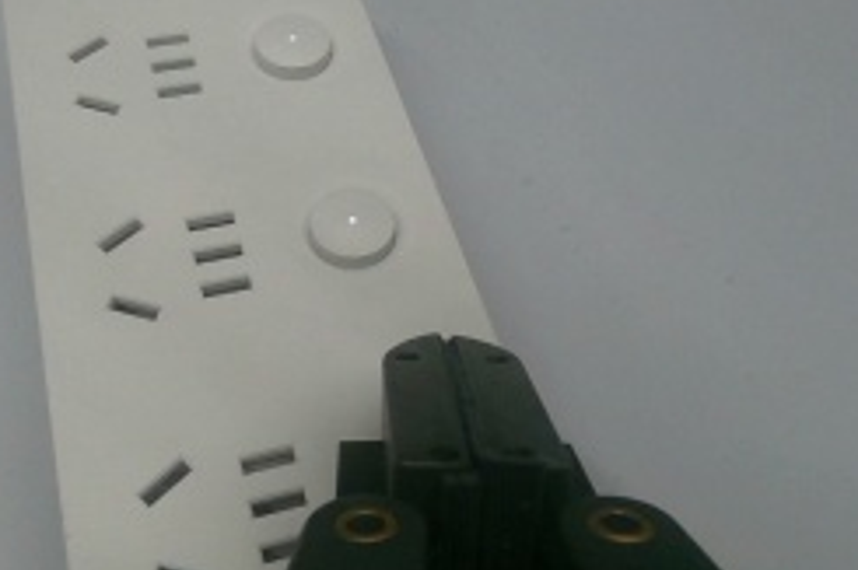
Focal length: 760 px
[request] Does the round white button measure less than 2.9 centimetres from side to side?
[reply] Yes.
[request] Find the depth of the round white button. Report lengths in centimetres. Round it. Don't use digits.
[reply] Twelve centimetres.
